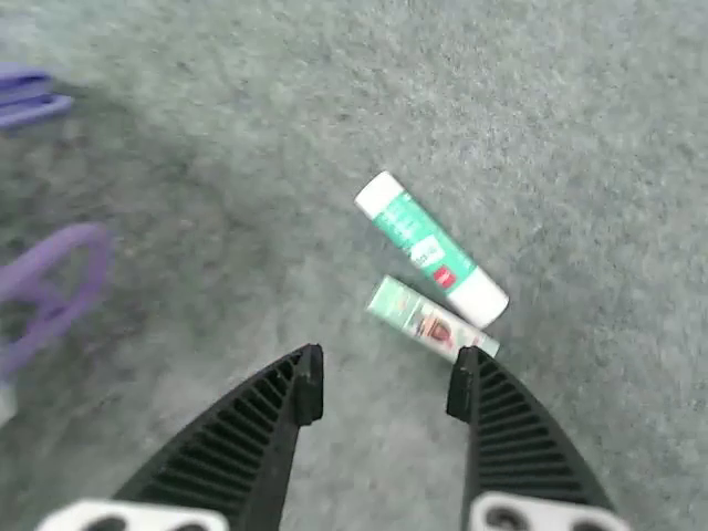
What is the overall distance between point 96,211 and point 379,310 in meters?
0.13

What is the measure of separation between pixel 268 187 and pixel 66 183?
0.279 feet

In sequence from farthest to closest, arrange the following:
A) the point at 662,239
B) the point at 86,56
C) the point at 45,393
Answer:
the point at 662,239, the point at 86,56, the point at 45,393

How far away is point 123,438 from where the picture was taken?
203 mm

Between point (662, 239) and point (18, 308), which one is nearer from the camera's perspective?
point (18, 308)

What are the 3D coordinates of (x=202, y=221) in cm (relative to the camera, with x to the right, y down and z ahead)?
(-7.3, -2.0, 22.3)

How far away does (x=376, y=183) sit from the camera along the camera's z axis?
0.735 ft

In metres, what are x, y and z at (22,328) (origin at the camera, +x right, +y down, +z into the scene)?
(-0.140, 0.025, 0.203)

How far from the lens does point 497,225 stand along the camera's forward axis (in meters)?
0.25

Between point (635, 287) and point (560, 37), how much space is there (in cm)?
14.0

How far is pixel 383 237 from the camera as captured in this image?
0.775 ft

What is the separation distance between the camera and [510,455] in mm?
88

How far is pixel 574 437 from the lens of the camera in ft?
0.77

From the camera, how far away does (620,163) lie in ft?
0.87

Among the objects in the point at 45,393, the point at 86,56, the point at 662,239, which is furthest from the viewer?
the point at 662,239

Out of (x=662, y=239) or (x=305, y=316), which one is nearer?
(x=305, y=316)

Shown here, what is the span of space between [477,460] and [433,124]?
194 mm

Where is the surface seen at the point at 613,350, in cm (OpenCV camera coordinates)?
(12.2, 4.1, 24.6)

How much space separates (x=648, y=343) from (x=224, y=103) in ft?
0.78

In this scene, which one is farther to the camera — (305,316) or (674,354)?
(674,354)

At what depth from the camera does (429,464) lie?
0.22 m

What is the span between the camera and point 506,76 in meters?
0.26

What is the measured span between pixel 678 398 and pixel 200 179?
25.4 centimetres
